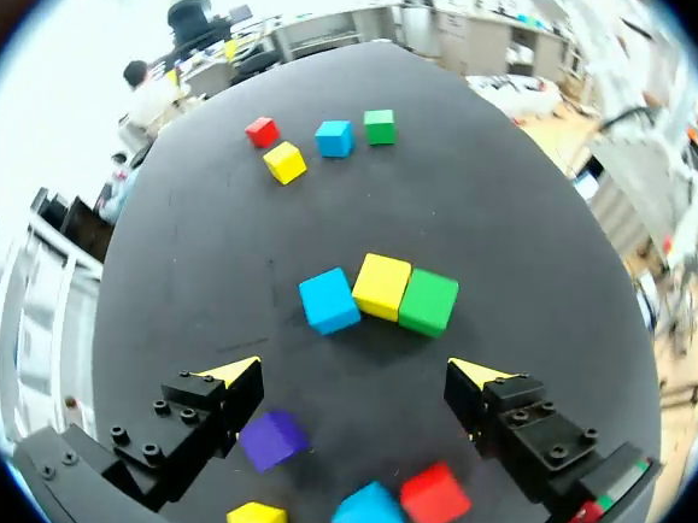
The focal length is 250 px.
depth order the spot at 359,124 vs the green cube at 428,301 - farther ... The spot at 359,124.
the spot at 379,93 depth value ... 328mm.
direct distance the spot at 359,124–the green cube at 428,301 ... 249mm.
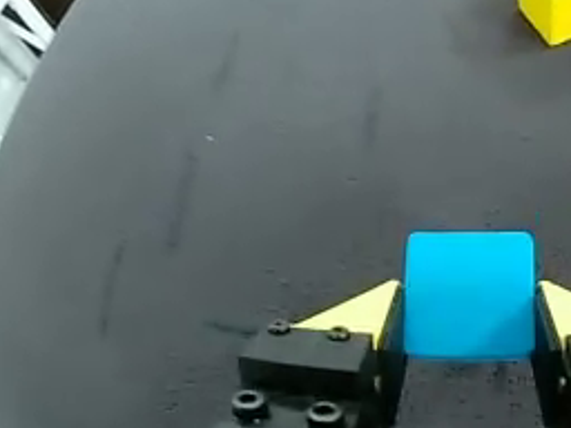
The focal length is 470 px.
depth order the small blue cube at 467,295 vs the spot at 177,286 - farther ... The spot at 177,286.
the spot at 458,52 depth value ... 176mm.
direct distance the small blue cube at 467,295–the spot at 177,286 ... 125mm.
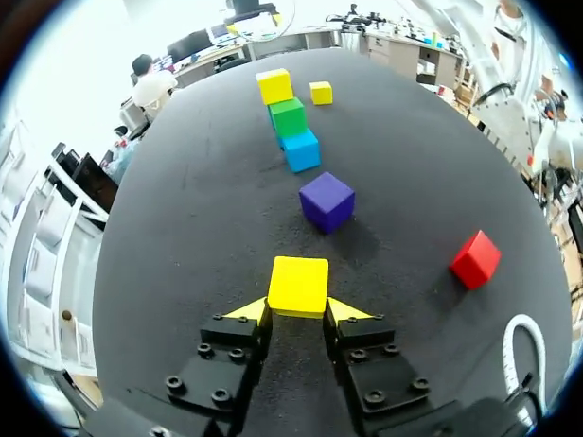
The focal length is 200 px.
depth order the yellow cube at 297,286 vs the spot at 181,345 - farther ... The spot at 181,345.
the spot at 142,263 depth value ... 173mm.
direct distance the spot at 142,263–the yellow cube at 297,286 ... 185mm.
